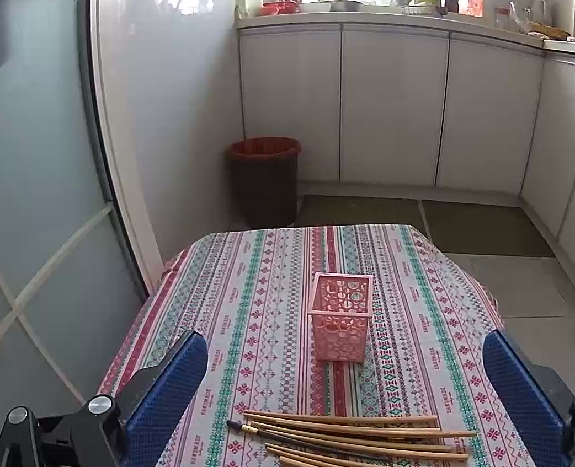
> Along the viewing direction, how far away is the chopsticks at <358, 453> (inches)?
12.6
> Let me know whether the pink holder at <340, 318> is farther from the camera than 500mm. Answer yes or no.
no
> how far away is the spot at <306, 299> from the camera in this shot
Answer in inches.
22.0
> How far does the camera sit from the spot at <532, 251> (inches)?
39.7
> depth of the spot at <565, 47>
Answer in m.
0.716
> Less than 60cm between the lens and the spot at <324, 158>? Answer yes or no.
no
